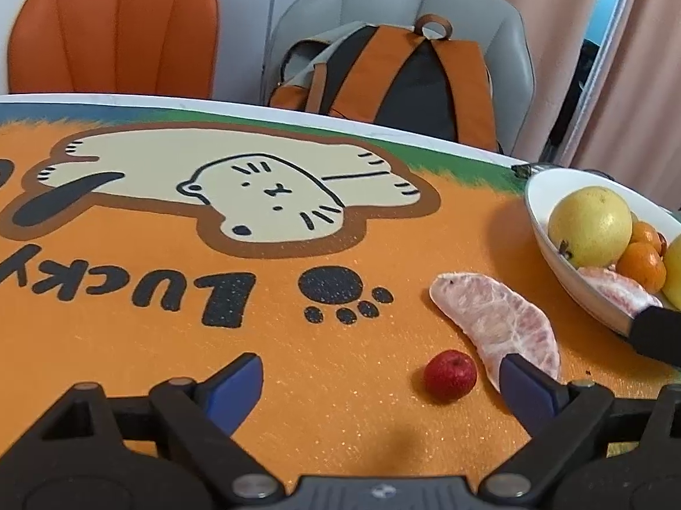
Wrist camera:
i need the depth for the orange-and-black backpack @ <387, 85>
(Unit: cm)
62.3 cm.
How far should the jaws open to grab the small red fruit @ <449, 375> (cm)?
2.8 cm.
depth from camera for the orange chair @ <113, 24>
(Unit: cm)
69.4 cm.
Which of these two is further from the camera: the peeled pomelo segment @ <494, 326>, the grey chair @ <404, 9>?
The grey chair.
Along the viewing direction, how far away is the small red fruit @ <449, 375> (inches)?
7.8 in.
